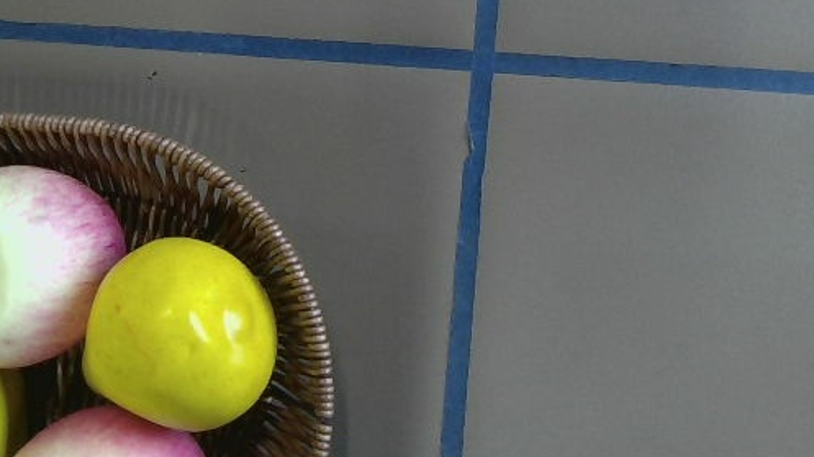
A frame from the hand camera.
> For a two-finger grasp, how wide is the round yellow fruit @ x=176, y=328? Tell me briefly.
It's about 73 mm across.
